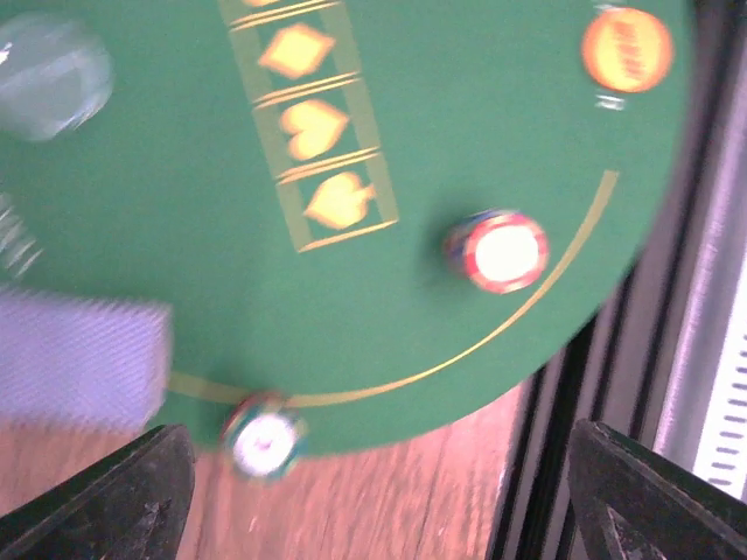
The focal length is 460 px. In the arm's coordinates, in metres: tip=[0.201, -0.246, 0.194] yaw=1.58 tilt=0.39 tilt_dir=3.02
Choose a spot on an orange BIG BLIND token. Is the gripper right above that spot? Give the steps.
Orange BIG BLIND token: at (628, 47)
Spot straight below the gripper: (364, 326)
Offset right in the picture ~ 0.163 m
Offset up in the picture ~ 0.171 m
Picture right, in the arm's axes = (cos(yaw), sin(yaw)) = (cos(1.58), sin(1.58)) = (-0.009, 1.000)
Picture up, in the arm's axes = (-sin(yaw), cos(yaw)) = (-1.000, -0.009)
Move = offset right * picture right + offset up * picture up = 0.163 * (-0.009, 1.000) + 0.171 * (-1.000, -0.009) = (-0.172, 0.161) m
New position = tip + move = (0.201, -0.246) + (-0.172, 0.161) = (0.029, -0.085) m
Length of the move = sqrt((-0.172)**2 + 0.161**2) = 0.236 m
Lined up (within 0.02 m)? 0.236 >= 0.02, so no
